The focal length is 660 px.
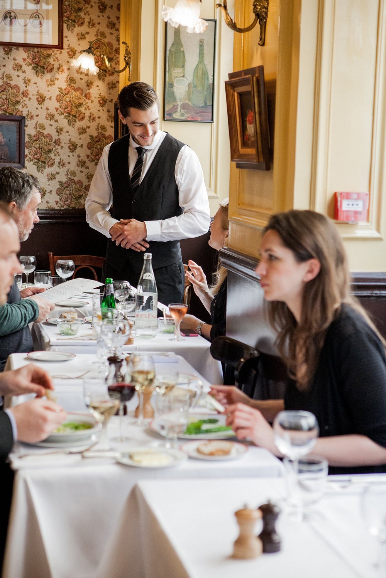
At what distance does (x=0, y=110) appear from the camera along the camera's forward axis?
18.9ft

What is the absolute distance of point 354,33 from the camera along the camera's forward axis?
213 cm

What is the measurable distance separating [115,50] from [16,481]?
5.35 m

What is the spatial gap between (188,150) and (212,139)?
1201 mm

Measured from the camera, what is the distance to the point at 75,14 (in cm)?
581

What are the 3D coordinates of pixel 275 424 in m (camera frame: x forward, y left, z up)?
(1.12, -0.14, -0.23)

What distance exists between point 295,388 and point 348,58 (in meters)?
1.13

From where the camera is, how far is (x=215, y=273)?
3383 mm

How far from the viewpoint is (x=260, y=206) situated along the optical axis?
8.56 feet

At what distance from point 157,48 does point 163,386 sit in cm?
403

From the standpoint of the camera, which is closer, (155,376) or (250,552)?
(250,552)

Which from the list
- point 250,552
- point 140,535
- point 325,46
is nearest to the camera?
point 250,552

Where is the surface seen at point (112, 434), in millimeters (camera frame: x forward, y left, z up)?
(1530, 188, -337)

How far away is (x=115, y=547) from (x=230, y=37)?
450cm

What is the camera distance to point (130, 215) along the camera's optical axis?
13.3 ft

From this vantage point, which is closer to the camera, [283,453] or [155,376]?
[283,453]

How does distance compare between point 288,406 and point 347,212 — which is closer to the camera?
point 288,406

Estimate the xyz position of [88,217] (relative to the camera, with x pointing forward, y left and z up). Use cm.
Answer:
(417, 66, 45)

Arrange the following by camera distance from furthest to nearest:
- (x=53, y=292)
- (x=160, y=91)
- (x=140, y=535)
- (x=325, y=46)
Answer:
(x=160, y=91), (x=53, y=292), (x=325, y=46), (x=140, y=535)

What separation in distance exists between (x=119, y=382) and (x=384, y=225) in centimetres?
112

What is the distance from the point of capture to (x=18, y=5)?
5.65m

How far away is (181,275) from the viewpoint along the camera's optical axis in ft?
13.2

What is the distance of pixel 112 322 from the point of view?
219 centimetres
